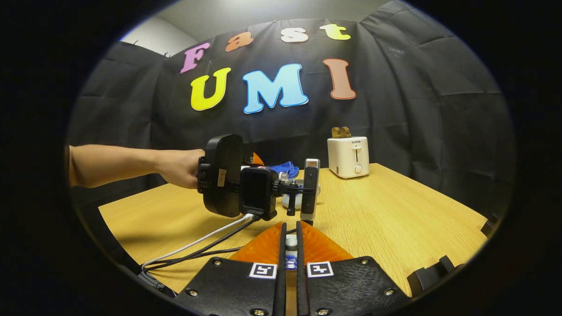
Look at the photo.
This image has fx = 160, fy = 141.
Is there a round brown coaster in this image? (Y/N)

N

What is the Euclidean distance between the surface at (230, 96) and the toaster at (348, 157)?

71.8 centimeters

